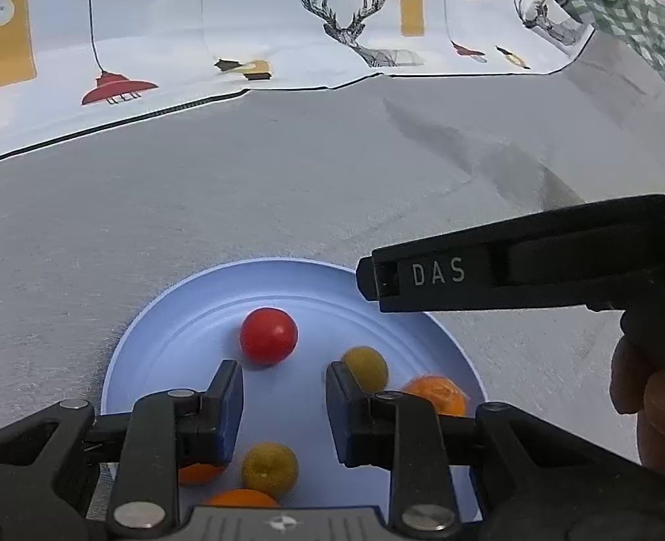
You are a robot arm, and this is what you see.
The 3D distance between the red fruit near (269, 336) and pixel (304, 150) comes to 22 cm.
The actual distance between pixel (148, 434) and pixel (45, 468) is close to 2 cm.
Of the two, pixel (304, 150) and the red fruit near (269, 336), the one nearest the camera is the red fruit near (269, 336).
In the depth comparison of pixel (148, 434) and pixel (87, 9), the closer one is pixel (148, 434).
